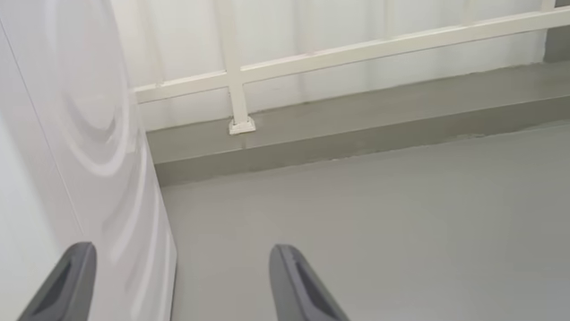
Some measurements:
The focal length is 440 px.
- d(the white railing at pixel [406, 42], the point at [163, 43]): 0.65 m
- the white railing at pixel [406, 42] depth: 1.31 m
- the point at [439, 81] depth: 1.45 m
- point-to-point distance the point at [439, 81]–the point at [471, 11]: 0.22 m
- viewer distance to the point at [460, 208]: 0.98 m
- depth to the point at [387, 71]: 1.42 m
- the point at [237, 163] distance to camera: 1.22 m
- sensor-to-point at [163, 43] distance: 1.25 m
